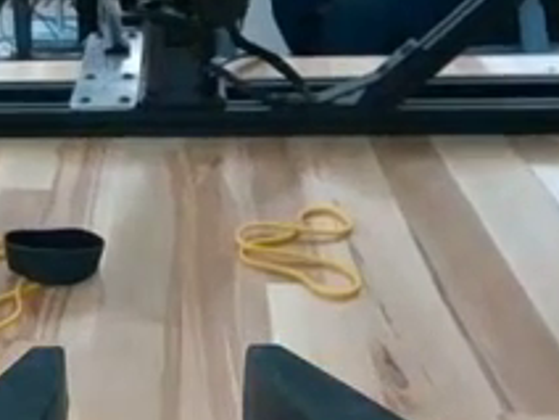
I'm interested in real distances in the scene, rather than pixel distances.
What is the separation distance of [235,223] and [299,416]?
43.9 centimetres

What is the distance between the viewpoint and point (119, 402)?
369 millimetres

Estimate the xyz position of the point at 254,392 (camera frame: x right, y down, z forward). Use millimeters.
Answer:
(-3, 21, 101)

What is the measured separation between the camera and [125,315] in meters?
0.430

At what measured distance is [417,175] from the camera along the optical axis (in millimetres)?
594

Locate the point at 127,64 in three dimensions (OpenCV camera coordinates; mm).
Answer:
(-126, -120, 703)

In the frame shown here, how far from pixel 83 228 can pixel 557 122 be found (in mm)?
371

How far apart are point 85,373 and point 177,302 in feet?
0.242

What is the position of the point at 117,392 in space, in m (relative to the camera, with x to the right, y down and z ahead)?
(-0.073, 0.082, 0.376)

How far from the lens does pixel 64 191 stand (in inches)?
21.61

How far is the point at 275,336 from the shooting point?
1.390 feet

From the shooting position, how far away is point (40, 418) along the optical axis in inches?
3.09

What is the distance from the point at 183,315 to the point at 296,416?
0.352m

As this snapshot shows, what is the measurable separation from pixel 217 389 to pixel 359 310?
9.7 cm

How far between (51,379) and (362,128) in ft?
1.884

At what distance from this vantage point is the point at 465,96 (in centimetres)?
69.3

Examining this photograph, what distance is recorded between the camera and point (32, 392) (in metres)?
0.085

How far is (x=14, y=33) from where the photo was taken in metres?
2.621
